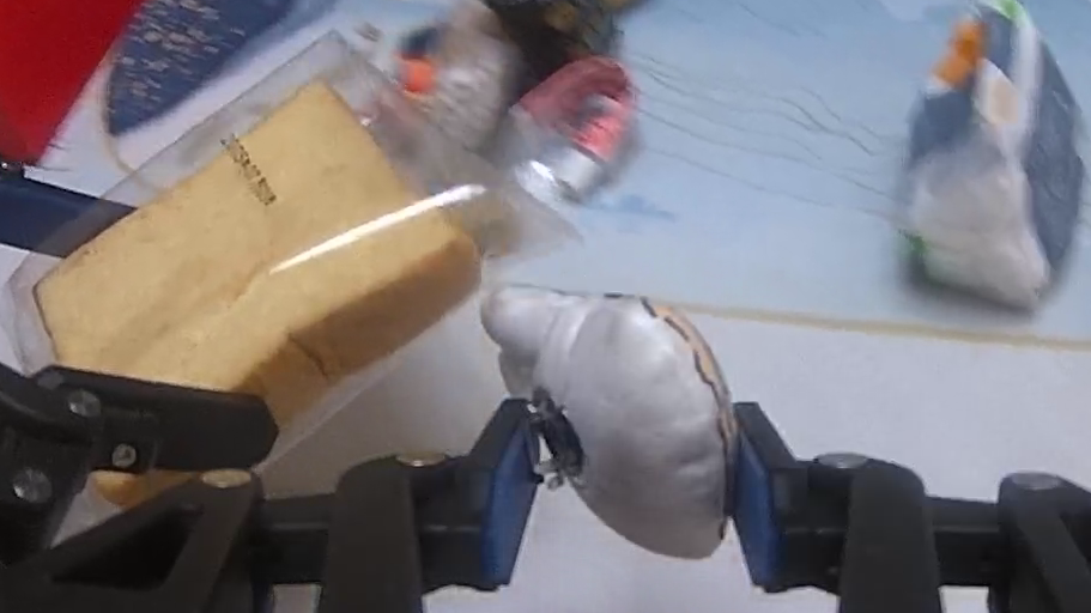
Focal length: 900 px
Q: Claim one says the small grey plush toy at (643, 414) is the smaller object; claim two says the blue-white packet at (1002, 139) is the smaller object. Which is wrong, claim one or claim two?
A: claim two
Q: If someone claimed the blue-white packet at (1002, 139) is smaller than the small grey plush toy at (643, 414), would they be in error?
A: yes
Q: Seen from the camera, which direction should I sweep my arm to get from the can at (583, 127) over to the blue-white packet at (1002, 139): left or right?
A: right
Q: If a sheet were pulled sideways across the picture so it covered the blue-white packet at (1002, 139) before the small grey plush toy at (643, 414), which side would it come from, right or left?
A: right
Q: Leaving out the nearer of the small grey plush toy at (643, 414) and the can at (583, 127) to the camera, is the can at (583, 127) the one left?
A: yes
